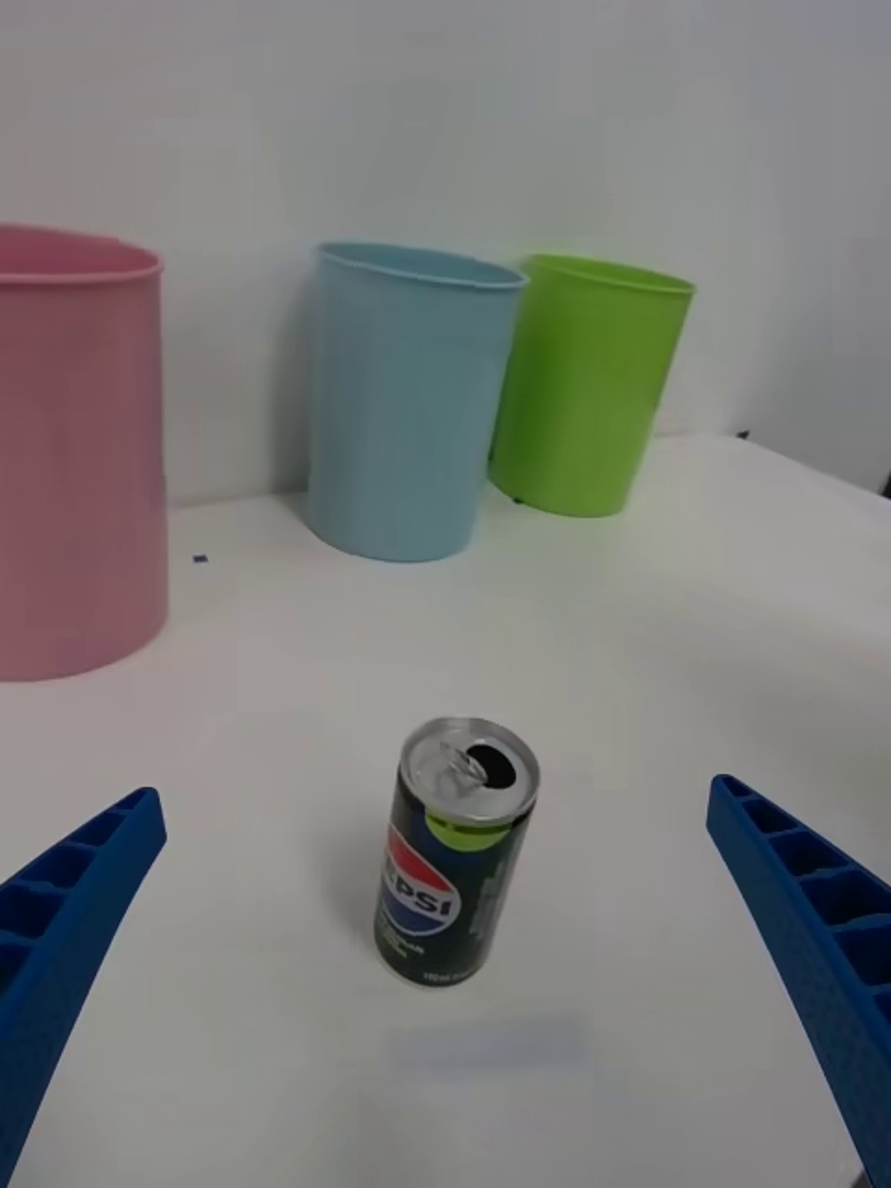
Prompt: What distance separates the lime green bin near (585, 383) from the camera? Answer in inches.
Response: The lime green bin near (585, 383) lies at roughly 27 in from the camera.

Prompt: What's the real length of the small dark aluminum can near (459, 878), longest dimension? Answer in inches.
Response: The length of the small dark aluminum can near (459, 878) is about 4 in.

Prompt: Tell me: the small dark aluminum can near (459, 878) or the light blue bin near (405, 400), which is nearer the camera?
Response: Out of the small dark aluminum can near (459, 878) and the light blue bin near (405, 400), closest to the camera is the small dark aluminum can.

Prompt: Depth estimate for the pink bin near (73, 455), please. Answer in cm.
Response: Measured from the camera, the pink bin near (73, 455) is 37 cm away.

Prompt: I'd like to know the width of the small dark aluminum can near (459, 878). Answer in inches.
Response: From the image, the width of the small dark aluminum can near (459, 878) is estimated at 2 in.

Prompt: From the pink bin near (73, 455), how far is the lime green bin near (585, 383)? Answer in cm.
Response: The lime green bin near (585, 383) lies at a distance from the pink bin near (73, 455) of about 46 cm.

